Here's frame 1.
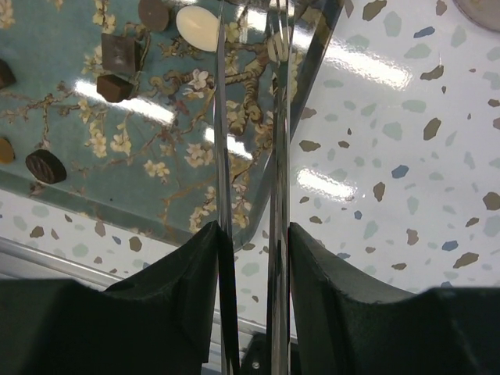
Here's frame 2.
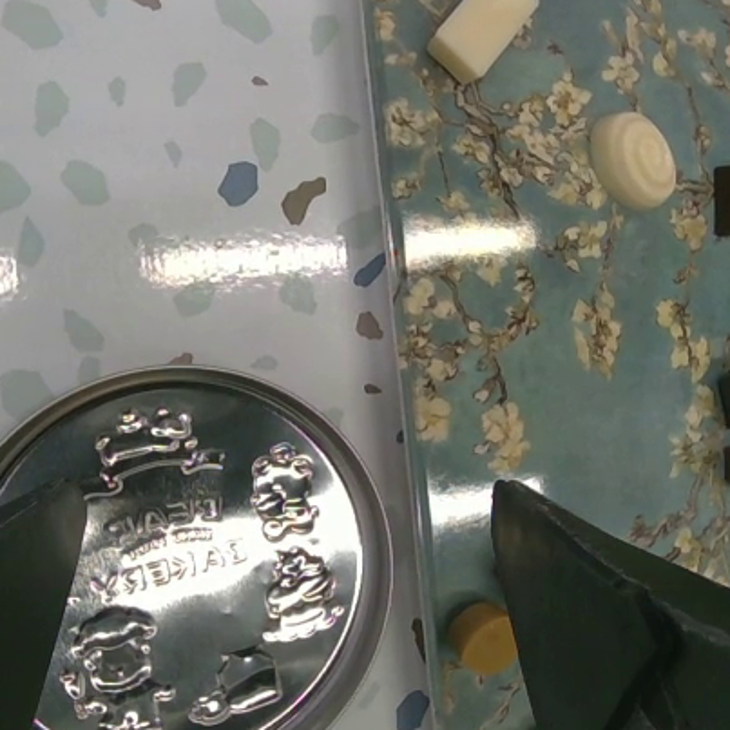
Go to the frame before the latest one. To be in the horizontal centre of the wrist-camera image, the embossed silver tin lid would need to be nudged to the left.
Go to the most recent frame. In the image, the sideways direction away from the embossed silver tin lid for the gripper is right.
